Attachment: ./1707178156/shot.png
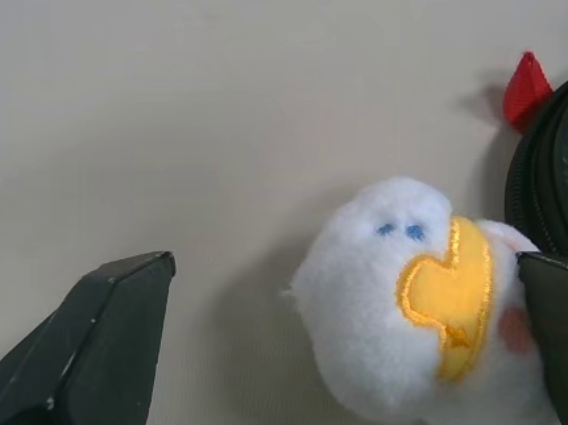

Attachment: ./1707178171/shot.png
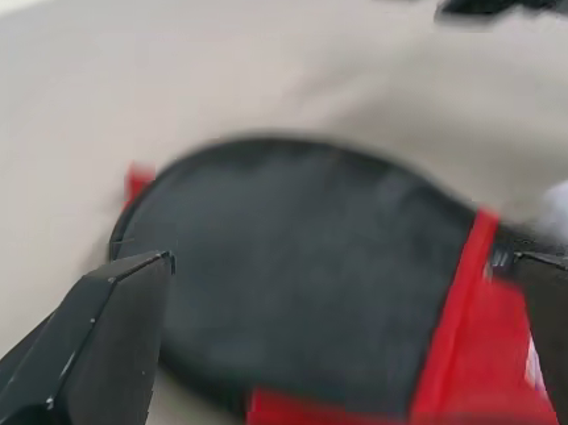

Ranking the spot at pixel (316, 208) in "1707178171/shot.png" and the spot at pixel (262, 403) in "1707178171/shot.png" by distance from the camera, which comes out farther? spot at pixel (316, 208) in "1707178171/shot.png"
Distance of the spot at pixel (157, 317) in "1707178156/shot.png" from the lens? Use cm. 9.3
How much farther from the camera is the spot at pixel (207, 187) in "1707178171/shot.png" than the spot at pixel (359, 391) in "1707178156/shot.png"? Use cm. 18.8
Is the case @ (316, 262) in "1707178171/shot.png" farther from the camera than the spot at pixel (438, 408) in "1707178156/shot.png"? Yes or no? yes
